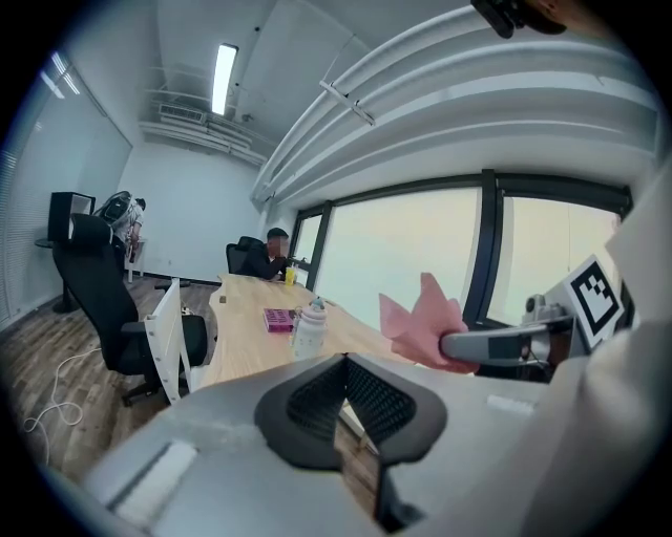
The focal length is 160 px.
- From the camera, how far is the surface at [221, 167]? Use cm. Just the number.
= 241.7
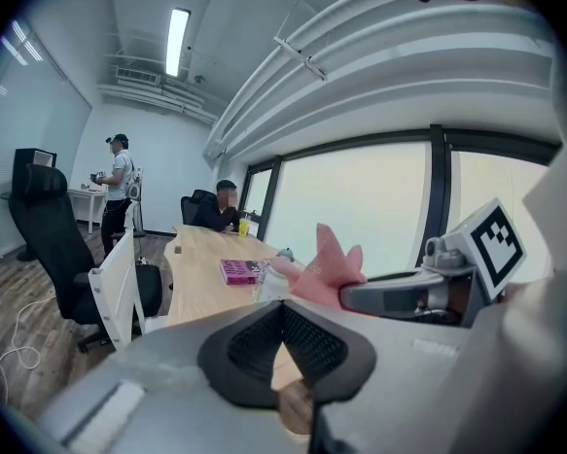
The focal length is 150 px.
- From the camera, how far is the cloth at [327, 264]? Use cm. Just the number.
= 15.8
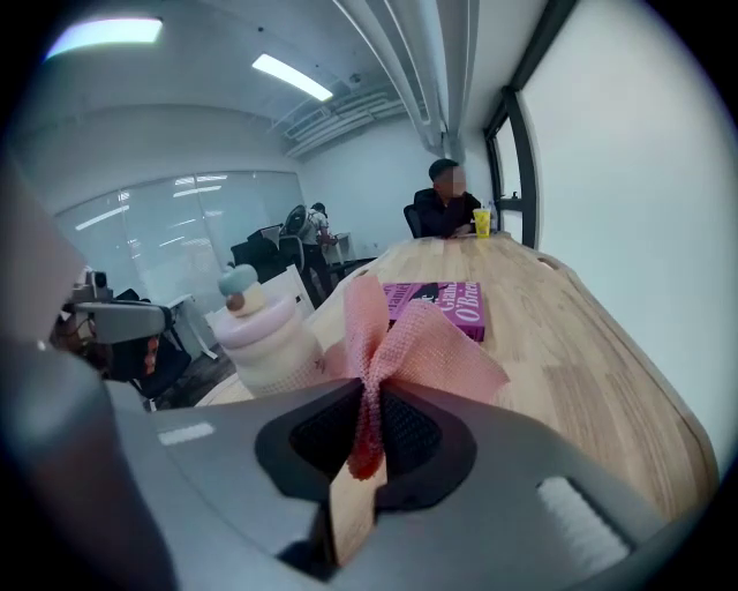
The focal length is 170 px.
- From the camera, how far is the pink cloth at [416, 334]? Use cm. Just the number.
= 10.1
